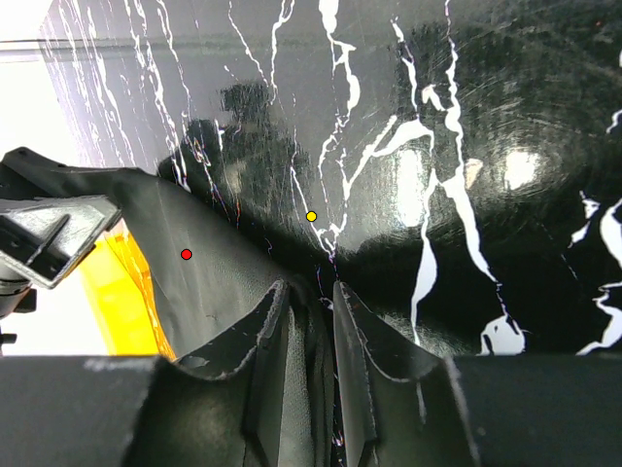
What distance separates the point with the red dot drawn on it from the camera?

24.9 cm

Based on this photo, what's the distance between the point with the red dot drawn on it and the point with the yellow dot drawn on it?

12.6 cm

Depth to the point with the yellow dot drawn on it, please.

15.7 cm

